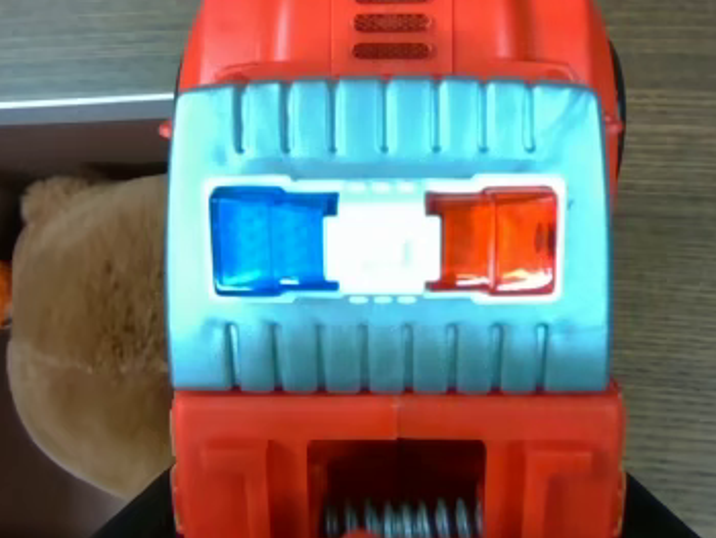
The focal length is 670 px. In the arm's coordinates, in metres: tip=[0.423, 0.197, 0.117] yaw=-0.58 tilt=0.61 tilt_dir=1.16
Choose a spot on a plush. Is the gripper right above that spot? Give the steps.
Plush: at (86, 348)
Where the gripper would land: (397, 476)
Error right in the picture ≈ -0.085 m
Error up in the picture ≈ 0.017 m
Picture right, in the arm's axes = (cos(yaw), sin(yaw)) = (cos(-0.58), sin(-0.58)) = (0.836, -0.548)
Picture up, in the arm's axes = (-sin(yaw), cos(yaw)) = (0.548, 0.836)
Move = error right × picture right + error up × picture up = -0.085 × (0.836, -0.548) + 0.017 × (0.548, 0.836) = (-0.062, 0.061) m
New position = tip + move = (0.423, 0.197) + (-0.062, 0.061) = (0.361, 0.258) m
Length of the move = √((-0.062)² + 0.061²) = 0.087 m
Lined up (within 0.02 m)? 0.087 ≥ 0.02, so no
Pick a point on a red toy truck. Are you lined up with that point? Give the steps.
Red toy truck: at (395, 236)
Where the gripper would land: (397, 476)
Error right in the picture ≈ 0.004 m
Error up in the picture ≈ 0.029 m
Picture right, in the arm's axes = (cos(yaw), sin(yaw)) = (cos(-0.58), sin(-0.58)) = (0.836, -0.548)
Picture up, in the arm's axes = (-sin(yaw), cos(yaw)) = (0.548, 0.836)
Move = error right × picture right + error up × picture up = 0.004 × (0.836, -0.548) + 0.029 × (0.548, 0.836) = (0.019, 0.022) m
New position = tip + move = (0.423, 0.197) + (0.019, 0.022) = (0.442, 0.219) m
Length of the move = √(0.019² + 0.022²) = 0.029 m
Lined up (within 0.02 m)? 0.029 ≥ 0.02, so no
